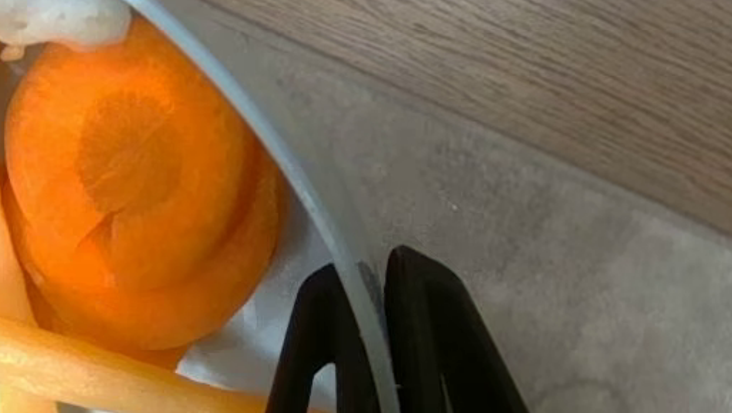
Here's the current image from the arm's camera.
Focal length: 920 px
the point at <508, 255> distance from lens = 29.6in
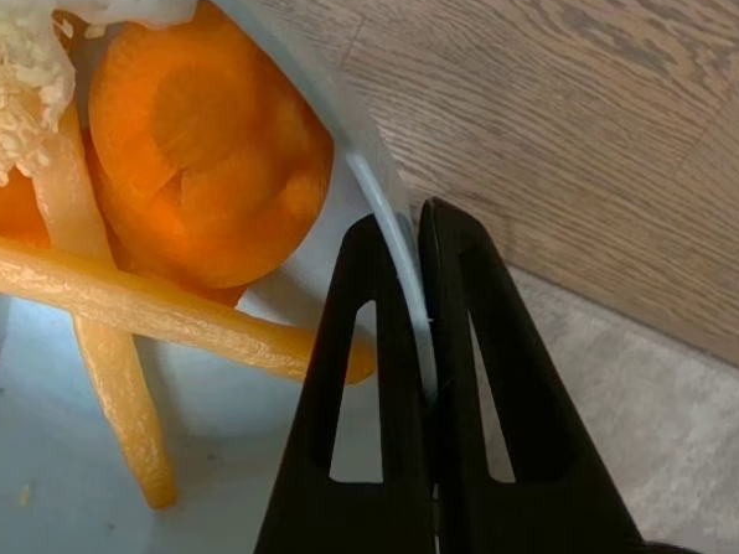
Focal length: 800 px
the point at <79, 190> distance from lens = 4.5in
